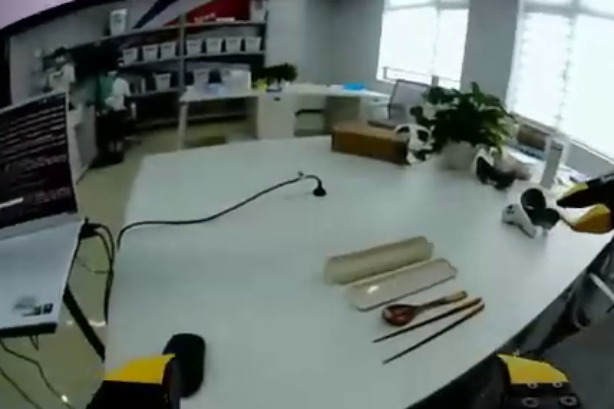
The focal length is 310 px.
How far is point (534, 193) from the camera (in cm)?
87.6
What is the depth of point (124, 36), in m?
3.720
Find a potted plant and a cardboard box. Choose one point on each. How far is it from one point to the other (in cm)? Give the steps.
Potted plant: pixel (465, 122), depth ~ 109.7 cm
Cardboard box: pixel (360, 139), depth ~ 116.8 cm
Difference in the image plane ~ 42.0 cm
Depth difference = 116.8 - 109.7 = 7.1 cm
Straight-line distance = sqrt(difference in the image plane**2 + depth difference**2) = sqrt(42.0**2 + 7.1**2) = 42.6 cm
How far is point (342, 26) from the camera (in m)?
5.101
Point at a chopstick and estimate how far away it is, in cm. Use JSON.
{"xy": [481, 304], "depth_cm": 51.9}
